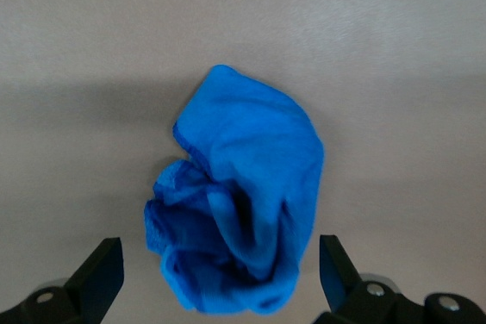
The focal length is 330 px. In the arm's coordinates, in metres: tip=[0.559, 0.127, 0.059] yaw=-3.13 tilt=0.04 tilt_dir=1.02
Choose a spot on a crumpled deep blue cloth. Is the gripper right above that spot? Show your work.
Crumpled deep blue cloth: pixel (241, 197)
Going straight down, the gripper lands at: (221, 241)
Error right in the picture ≈ 0.010 m
Error up in the picture ≈ 0.019 m
Picture right, in the arm's axes = (cos(yaw), sin(yaw)) = (cos(-3.13), sin(-3.13)) = (-1.000, -0.012)
Picture up, in the arm's axes = (-sin(yaw), cos(yaw)) = (0.012, -1.000)
Move = error right × picture right + error up × picture up = 0.010 × (-1.000, -0.012) + 0.019 × (0.012, -1.000) = (-0.010, -0.019) m
Goal = tip + move = (0.559, 0.127) + (-0.010, -0.019) = (0.549, 0.108) m
Distance to move = √((-0.010)² + (-0.019)²) = 0.021 m
Lined up (within 0.02 m)? 0.021 ≥ 0.02, so no
